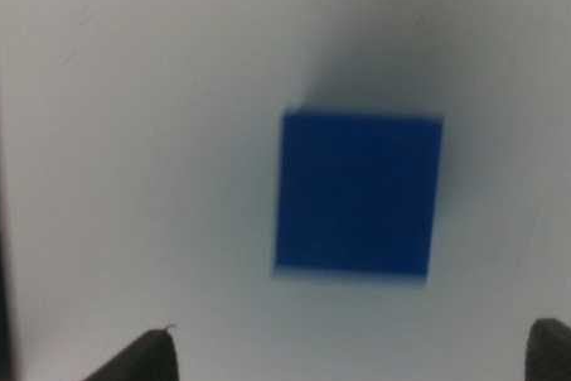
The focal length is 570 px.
Along the camera's viewing axis, the cube is 171mm out.
The physical width of the cube comes out to 48mm.
